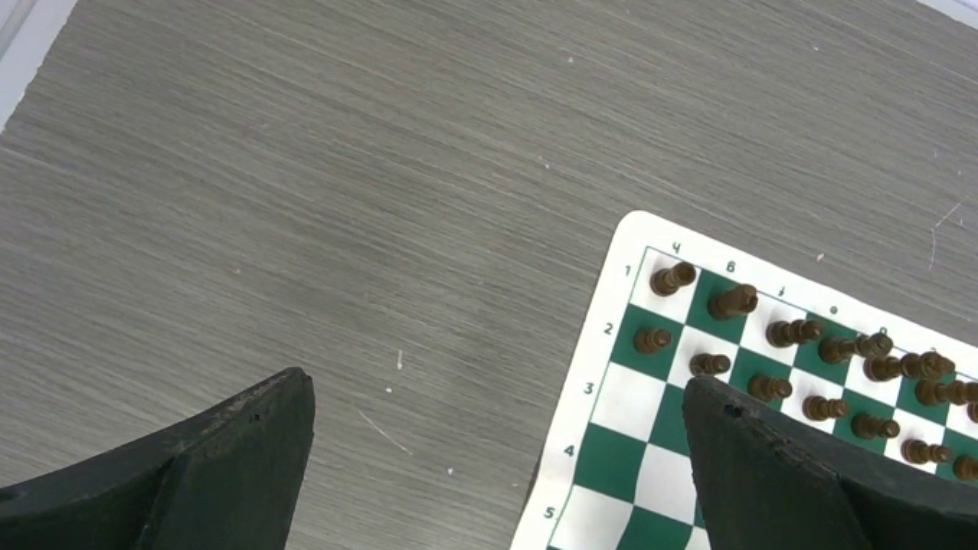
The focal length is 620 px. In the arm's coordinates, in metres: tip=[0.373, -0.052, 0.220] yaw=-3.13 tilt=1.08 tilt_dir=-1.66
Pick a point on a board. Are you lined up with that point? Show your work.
Board: pixel (617, 458)
Spot straight below the gripper: (434, 413)
Gap right in the image ≈ 0.105 m
Gap up in the image ≈ -0.025 m
Image right, in the arm's axes = (cos(yaw), sin(yaw)) = (cos(-3.13), sin(-3.13)) = (-1.000, -0.012)
Image up, in the arm's axes = (-sin(yaw), cos(yaw)) = (0.012, -1.000)
Move = gap right × image right + gap up × image up = 0.105 × (-1.000, -0.012) + (-0.025) × (0.012, -1.000) = (-0.105, 0.024) m
Goal = tip + move = (0.373, -0.052) + (-0.105, 0.024) = (0.268, -0.028) m
Length of the move = √((-0.105)² + 0.024²) = 0.108 m
Lined up (within 0.02 m)? 0.108 ≥ 0.02, so no
